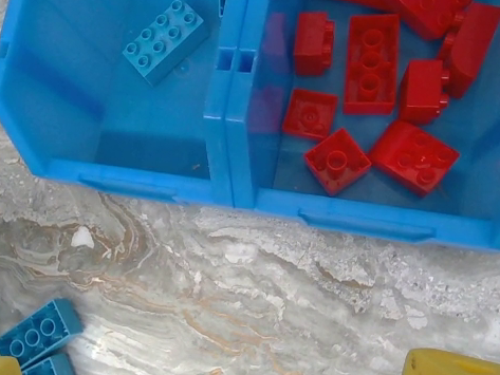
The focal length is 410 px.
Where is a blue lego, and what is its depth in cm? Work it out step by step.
Position in the image: (165, 37)
Endpoints: (135, 70), (196, 13)
Apparent size = sqrt((196 - 135)**2 + (70 - 13)**2) = 83 px
Real size ~ 6.4 cm
Depth = focal length * real size / apparent size = 410 * 6.4 / 83 = 31.6 cm
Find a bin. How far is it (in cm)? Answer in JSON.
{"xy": [133, 180], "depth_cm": 27.3}
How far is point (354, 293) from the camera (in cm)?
28.1
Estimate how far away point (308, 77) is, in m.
0.305
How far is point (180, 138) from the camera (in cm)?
32.9
